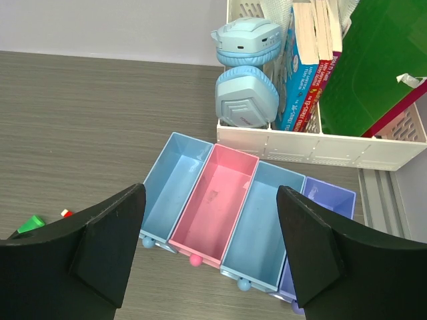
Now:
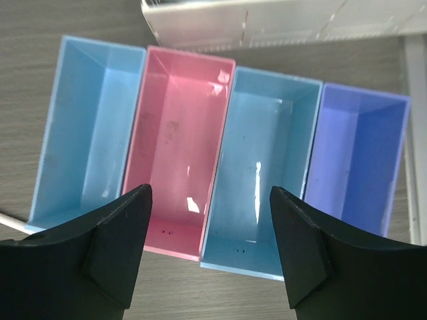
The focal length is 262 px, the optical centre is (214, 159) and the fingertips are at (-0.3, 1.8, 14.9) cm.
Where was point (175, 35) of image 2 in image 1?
[228, 143]
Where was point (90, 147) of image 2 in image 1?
[159, 195]
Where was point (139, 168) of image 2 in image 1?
[188, 214]
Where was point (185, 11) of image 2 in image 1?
[237, 130]
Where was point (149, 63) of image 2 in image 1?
[213, 151]
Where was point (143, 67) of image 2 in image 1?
[210, 152]
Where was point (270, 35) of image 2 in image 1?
[280, 153]
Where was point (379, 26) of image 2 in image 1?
[343, 160]
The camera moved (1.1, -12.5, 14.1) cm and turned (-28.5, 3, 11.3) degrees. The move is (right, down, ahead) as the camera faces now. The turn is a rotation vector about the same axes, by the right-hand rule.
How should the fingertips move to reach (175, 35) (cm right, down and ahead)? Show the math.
Match in image 1: (228, 143)
Lens distortion: small
Corrected for the turn = (228, 143) rotated by (28.5, -3, -11.3) degrees = (197, -5)
Disparity in y = -5 - 35 = -40 px
Pixels from centre = -5 - 159 = -164 px
Depth = (focal length * move down - pixels from centre * move ahead) / disparity = (262 * (-12.5) - (-164) * 14.1) / (-40) = (-3275 - (-2312.4)) / (-40) = -962.6 / (-40) = 24.1 cm
Right of the camera = (x - centre x) * depth / focal length = (175 - 214) * 24.1 / 262 = -3.6 cm
Down from the camera = (y - centre y) * depth / focal length = (35 - 159) * 24.1 / 262 = -11.4 cm
Offset = (right, down, depth) - fingertips = (-3.6, -11.4, 24.1) - (-0.3, 1.8, 14.9) = (-3.3, -13.2, 9.2) cm
Is that point where the fingertips would close? no
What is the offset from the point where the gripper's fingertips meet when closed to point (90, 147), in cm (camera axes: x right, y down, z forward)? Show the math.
Match in image 1: (159, 195)
Lens distortion: small
Corrected for the turn = (159, 195) rotated by (28.5, -3, -11.3) degrees = (136, 73)
Disparity in y = 73 - 147 = -74 px
Pixels from centre = 73 - 159 = -86 px
Depth = (focal length * move down - pixels from centre * move ahead) / disparity = (262 * (-12.5) - (-86) * 14.1) / (-74) = (-3275 - (-1212.6)) / (-74) = -2062.4 / (-74) = 27.9 cm
Right of the camera = (x - centre x) * depth / focal length = (90 - 214) * 27.9 / 262 = -13.2 cm
Down from the camera = (y - centre y) * depth / focal length = (147 - 159) * 27.9 / 262 = -1.3 cm
Offset = (right, down, depth) - fingertips = (-13.2, -1.3, 27.9) - (-0.3, 1.8, 14.9) = (-12.9, -3.1, 13.0) cm
Is that point where the fingertips would close? no
